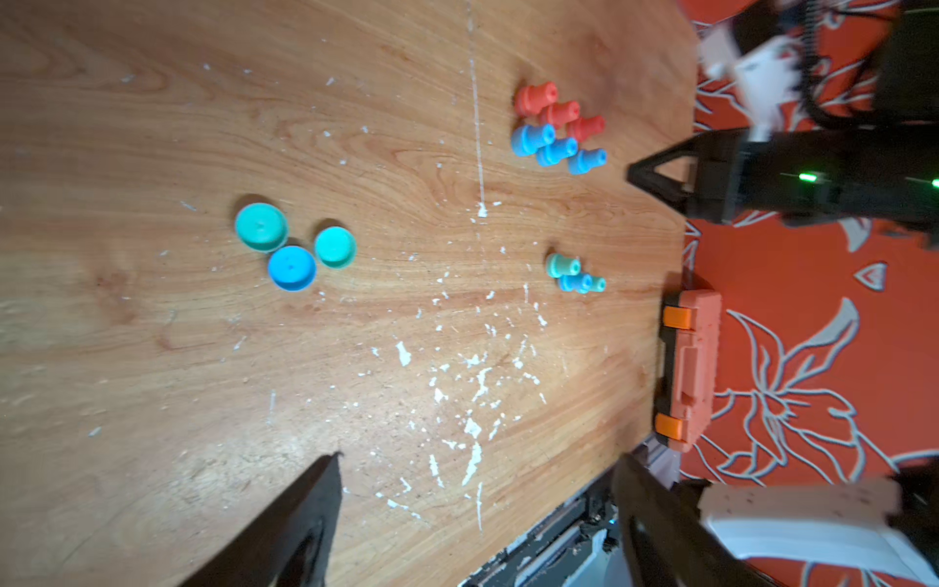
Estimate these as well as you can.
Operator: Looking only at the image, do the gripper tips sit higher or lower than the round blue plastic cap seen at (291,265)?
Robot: Lower.
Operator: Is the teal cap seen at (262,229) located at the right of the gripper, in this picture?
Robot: No.
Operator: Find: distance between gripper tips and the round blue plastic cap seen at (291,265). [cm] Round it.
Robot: 17
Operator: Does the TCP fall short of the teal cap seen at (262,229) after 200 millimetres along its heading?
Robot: No.
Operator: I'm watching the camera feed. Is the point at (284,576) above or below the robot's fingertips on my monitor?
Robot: Below.
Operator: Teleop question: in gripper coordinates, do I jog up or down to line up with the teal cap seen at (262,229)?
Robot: up
